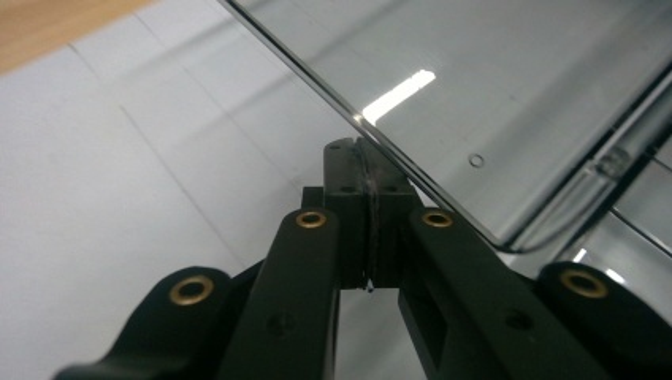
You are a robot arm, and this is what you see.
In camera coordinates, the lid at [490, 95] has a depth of 14.0 centimetres.
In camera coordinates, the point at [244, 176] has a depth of 12.5 centimetres.
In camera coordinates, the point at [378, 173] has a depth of 9.9 centimetres.
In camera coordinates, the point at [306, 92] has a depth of 14.2 centimetres.
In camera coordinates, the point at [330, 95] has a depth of 14.1 centimetres.
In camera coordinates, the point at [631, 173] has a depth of 12.3 centimetres.
